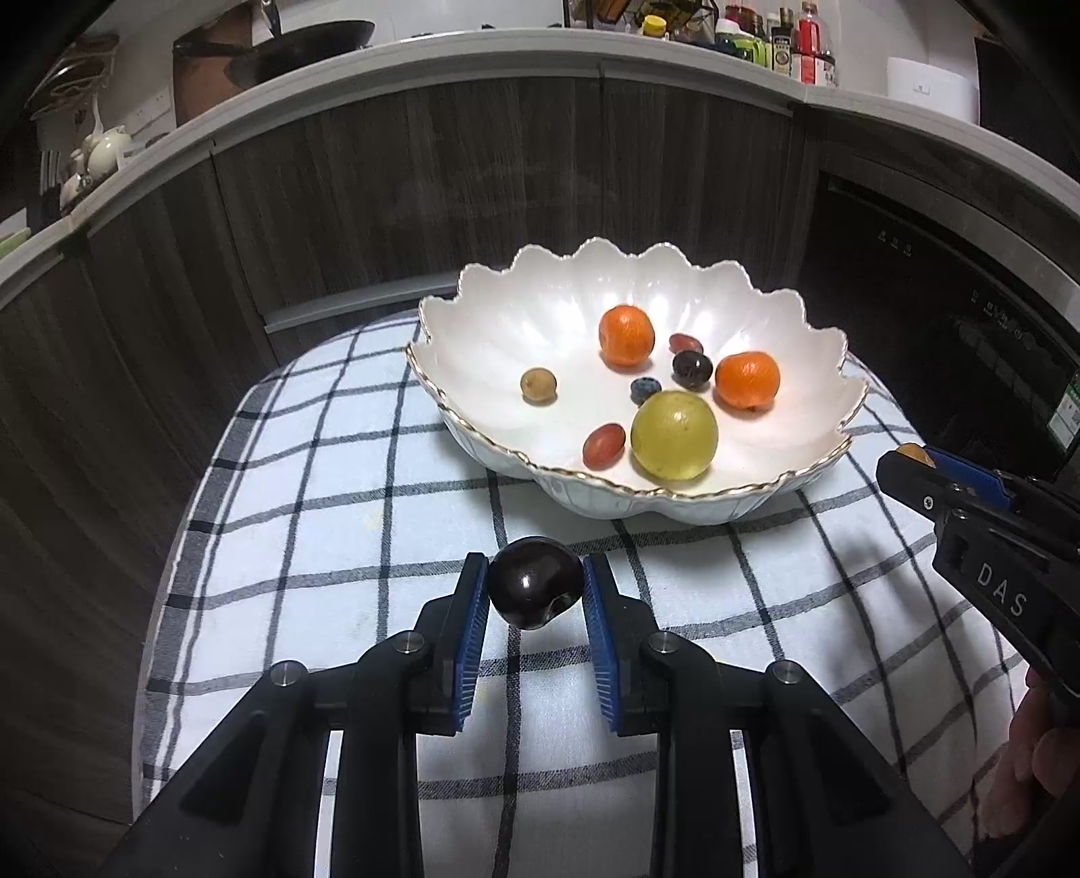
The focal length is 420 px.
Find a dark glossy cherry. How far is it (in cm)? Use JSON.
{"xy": [536, 591], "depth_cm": 11.0}
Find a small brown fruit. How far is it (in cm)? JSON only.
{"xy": [538, 386], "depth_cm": 25.9}
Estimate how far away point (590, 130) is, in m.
0.456
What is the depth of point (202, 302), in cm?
50.9
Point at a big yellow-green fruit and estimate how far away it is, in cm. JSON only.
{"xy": [673, 434], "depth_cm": 19.7}
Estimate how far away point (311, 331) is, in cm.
61.3
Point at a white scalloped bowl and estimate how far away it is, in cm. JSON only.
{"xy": [512, 337], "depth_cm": 30.8}
